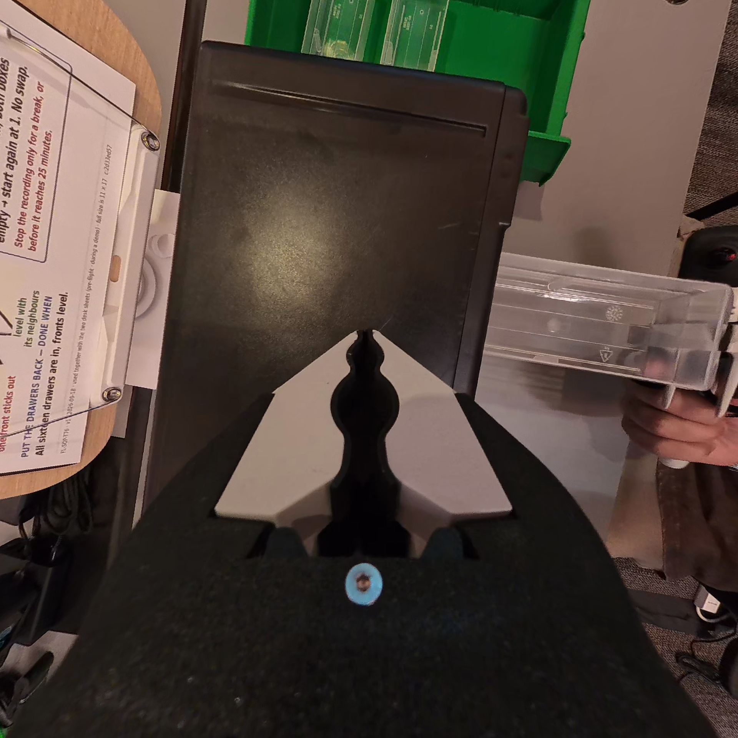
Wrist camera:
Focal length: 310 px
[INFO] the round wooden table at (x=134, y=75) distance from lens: 8.9 inches
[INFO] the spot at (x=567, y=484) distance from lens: 14.9 inches
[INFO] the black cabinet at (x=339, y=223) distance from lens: 5.9 inches
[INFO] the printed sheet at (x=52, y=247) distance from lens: 8.0 inches
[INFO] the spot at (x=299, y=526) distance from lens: 2.6 inches
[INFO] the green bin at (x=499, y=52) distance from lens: 13.6 inches
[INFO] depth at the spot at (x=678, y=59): 13.8 inches
